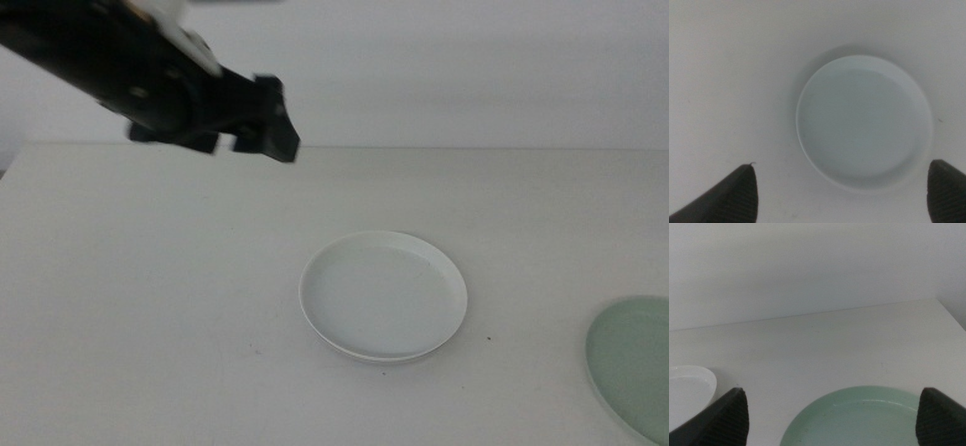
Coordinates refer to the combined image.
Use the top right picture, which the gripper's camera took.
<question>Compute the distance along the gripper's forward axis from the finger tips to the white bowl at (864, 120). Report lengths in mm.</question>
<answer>253mm from the fingertips.</answer>
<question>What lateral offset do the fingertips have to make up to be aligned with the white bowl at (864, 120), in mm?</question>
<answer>41mm to the right, roughly.</answer>
